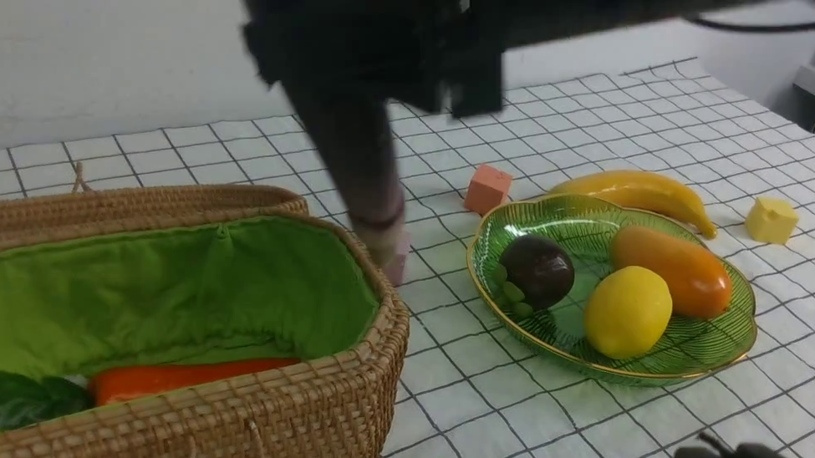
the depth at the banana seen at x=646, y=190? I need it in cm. roughly 77.1 centimeters
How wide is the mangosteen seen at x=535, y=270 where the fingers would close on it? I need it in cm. roughly 6.2 centimeters
